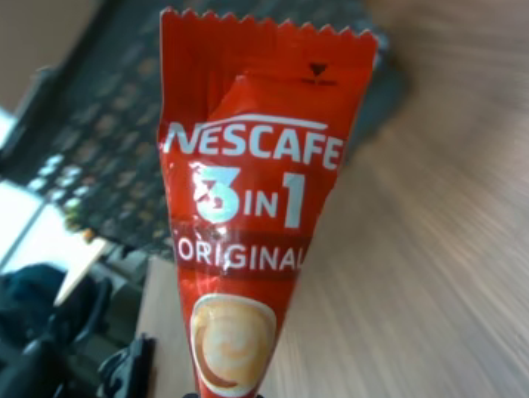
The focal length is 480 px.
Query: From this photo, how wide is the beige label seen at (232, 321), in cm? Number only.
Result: 1.3
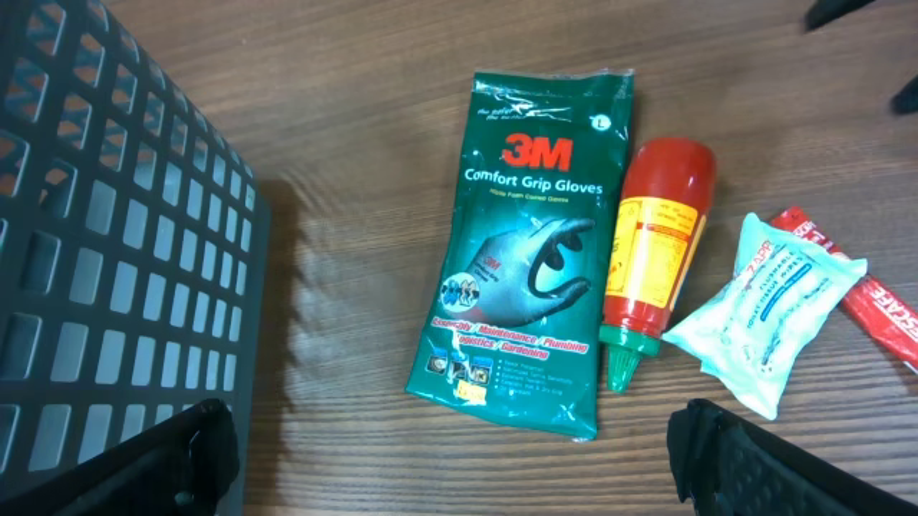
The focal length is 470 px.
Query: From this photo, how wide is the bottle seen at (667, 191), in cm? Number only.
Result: 4.9
